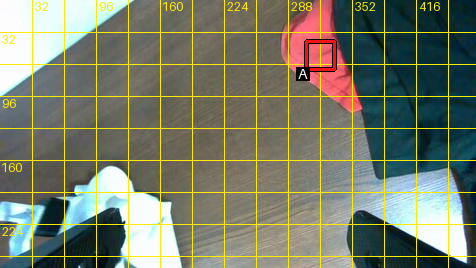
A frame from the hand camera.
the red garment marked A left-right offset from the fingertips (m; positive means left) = -0.113
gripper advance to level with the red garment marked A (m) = 0.271
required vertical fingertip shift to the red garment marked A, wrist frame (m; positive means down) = -0.031
